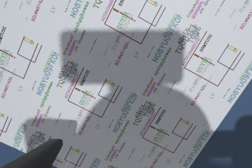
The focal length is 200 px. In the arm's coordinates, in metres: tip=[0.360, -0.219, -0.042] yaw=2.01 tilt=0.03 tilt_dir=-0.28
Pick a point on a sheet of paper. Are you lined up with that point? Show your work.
Sheet of paper: at (132, 61)
Spot straight below the gripper: (163, 113)
Gap right in the picture ~ -0.019 m
Gap up in the picture ~ 0.035 m
Picture right, in the arm's axes = (cos(yaw), sin(yaw)) = (cos(2.01), sin(2.01)) = (-0.425, 0.905)
Picture up, in the arm's axes = (-sin(yaw), cos(yaw)) = (-0.905, -0.425)
Move = gap right * picture right + gap up * picture up = -0.019 * (-0.425, 0.905) + 0.035 * (-0.905, -0.425) = (-0.024, -0.032) m
Goal = tip + move = (0.360, -0.219) + (-0.024, -0.032) = (0.336, -0.251) m
Length of the move = sqrt((-0.024)**2 + (-0.032)**2) = 0.040 m
Lined up (within 0.02 m)? 0.040 >= 0.02, so no
